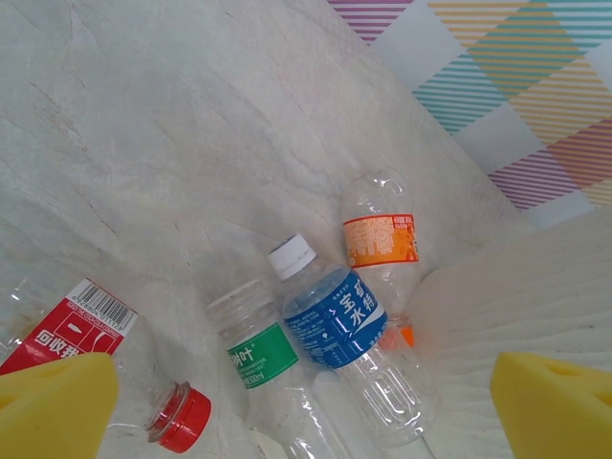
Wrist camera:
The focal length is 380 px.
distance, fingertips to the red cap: 0.125 m
